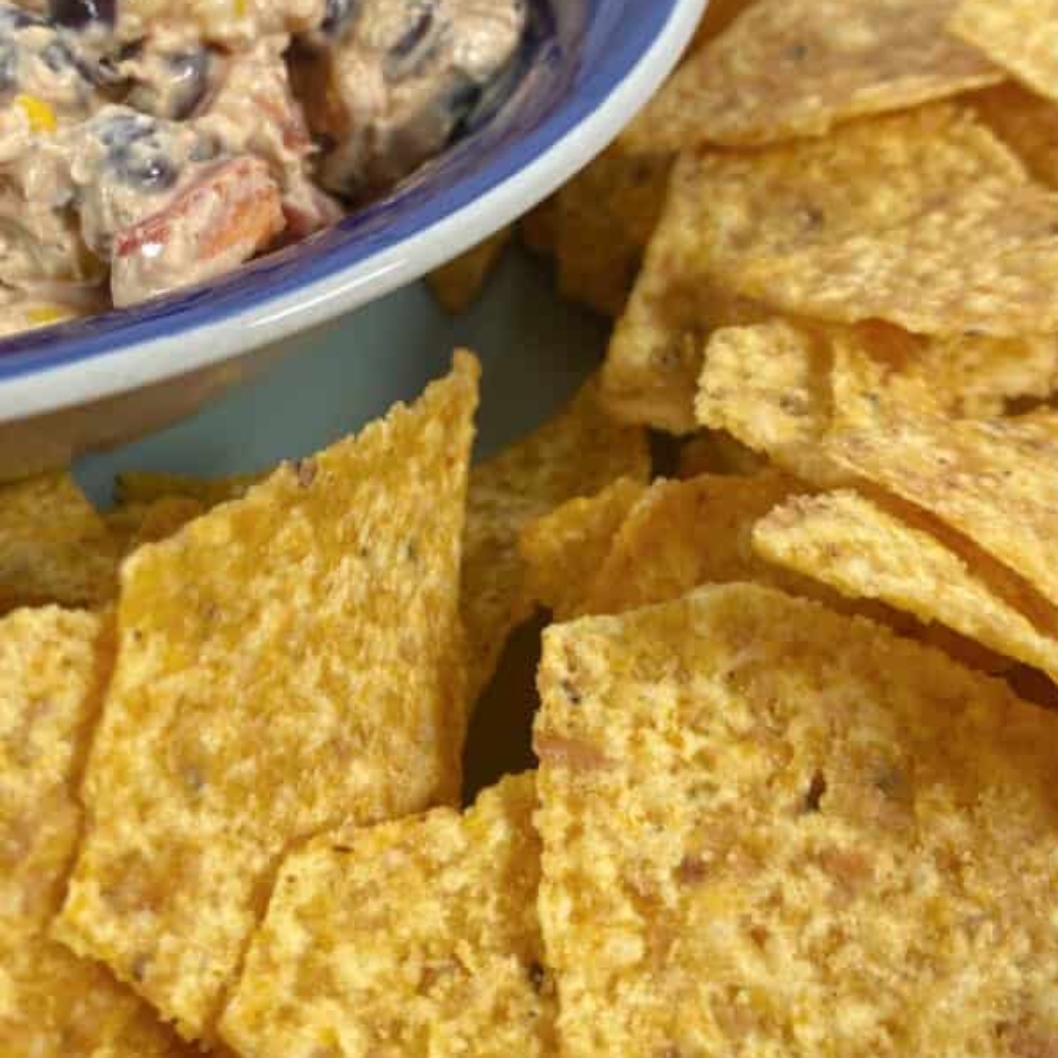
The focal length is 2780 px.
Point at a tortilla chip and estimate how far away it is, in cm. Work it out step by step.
Position in the image: (273, 699)
Edge pixels: (121, 977), (470, 355)
Size in the image = √((470 - 121)² + (977 - 355)²) = 713 px
Physical size ≈ 6.0 cm
Distance from the camera = focal length × physical size / size in the image = 2780 × 6.0 / 713 = 23.4 cm
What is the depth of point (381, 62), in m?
0.26
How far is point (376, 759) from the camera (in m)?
0.24
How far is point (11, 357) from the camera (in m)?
0.23
